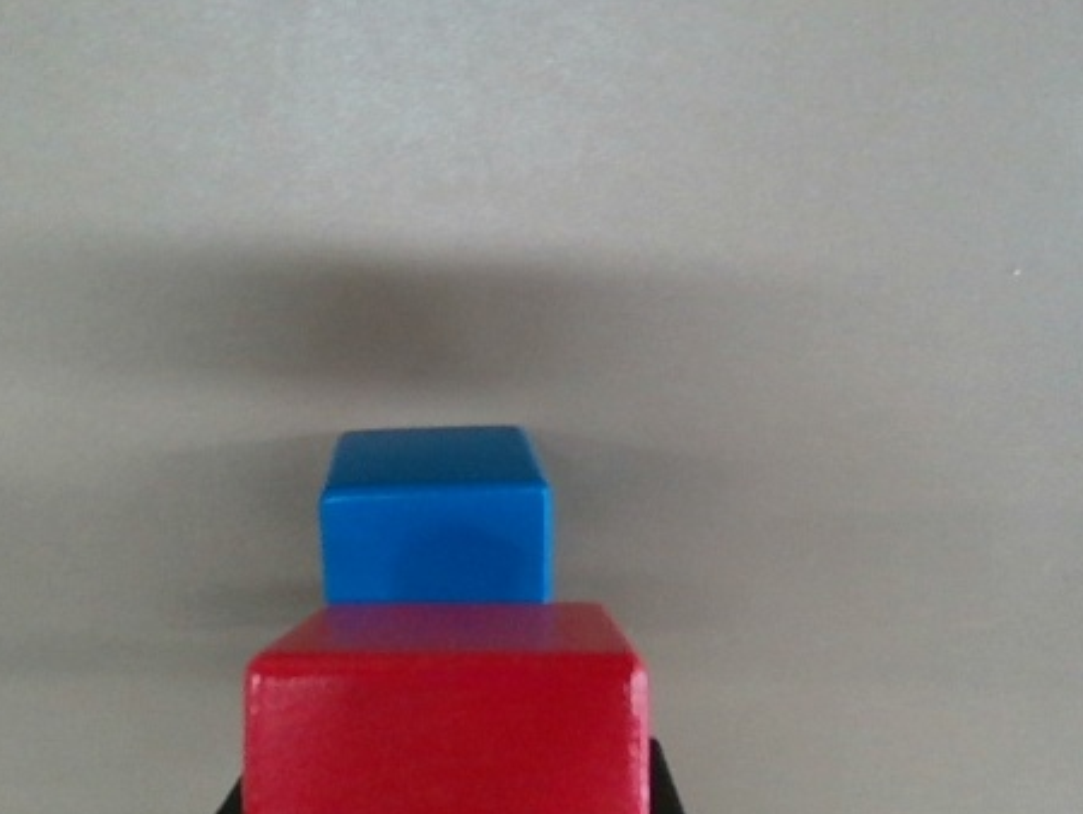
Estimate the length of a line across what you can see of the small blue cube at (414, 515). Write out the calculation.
Physical size ≈ 5.0 cm
Edges: (318, 515), (552, 515)
Size in pixels = 552 − 318 = 234 px
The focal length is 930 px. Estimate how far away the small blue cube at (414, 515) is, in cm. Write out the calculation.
Depth = focal length × physical size / size in pixels = 930 × 5.0 / 234 = 19.9 cm
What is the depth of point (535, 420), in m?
0.25
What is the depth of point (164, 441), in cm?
23.6
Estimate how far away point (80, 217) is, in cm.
22.0
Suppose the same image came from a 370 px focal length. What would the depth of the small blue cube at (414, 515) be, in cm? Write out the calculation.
Depth = focal length × physical size / size in pixels = 370 × 5.0 / 234 = 7.9 cm
